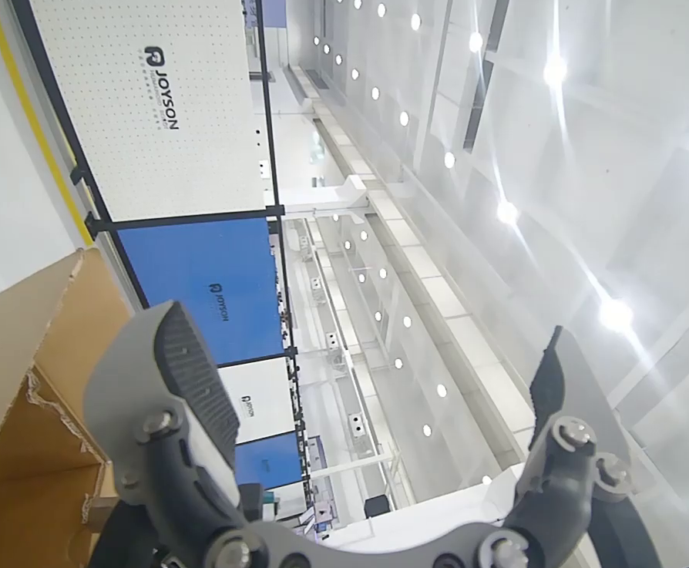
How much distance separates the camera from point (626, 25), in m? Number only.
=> 3.865
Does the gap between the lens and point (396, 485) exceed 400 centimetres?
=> Yes.
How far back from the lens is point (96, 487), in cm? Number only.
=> 50.4
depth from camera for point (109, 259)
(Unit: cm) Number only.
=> 247.9
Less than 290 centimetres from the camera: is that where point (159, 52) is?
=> Yes.
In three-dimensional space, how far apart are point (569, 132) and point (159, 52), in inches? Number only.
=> 199.3
